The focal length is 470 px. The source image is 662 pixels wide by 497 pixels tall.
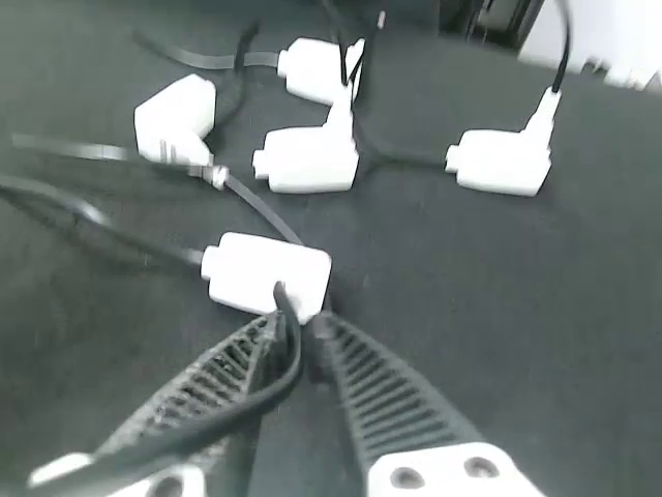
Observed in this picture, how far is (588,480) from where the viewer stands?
179 mm

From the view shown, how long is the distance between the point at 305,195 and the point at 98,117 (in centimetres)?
13.8

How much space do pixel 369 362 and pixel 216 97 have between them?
0.25 meters

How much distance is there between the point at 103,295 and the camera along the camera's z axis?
21.2cm

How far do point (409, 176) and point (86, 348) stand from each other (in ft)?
0.62

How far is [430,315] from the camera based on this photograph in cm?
22.0

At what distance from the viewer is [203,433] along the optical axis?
0.08 m

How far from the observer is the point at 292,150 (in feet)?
0.83

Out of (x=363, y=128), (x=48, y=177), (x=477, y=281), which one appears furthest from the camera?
(x=363, y=128)

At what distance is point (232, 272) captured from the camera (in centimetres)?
19.6

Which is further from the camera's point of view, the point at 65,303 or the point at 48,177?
the point at 48,177

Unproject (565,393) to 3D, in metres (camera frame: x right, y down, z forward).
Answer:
(0.102, 0.064, 0.201)

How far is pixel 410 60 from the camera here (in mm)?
358

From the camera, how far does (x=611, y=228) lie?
0.864ft

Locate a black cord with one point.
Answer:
(296, 352)

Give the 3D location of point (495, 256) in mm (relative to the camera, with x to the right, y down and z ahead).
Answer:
(89, 7, 245)

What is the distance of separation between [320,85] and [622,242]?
0.20 m

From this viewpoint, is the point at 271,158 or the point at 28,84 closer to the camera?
the point at 271,158
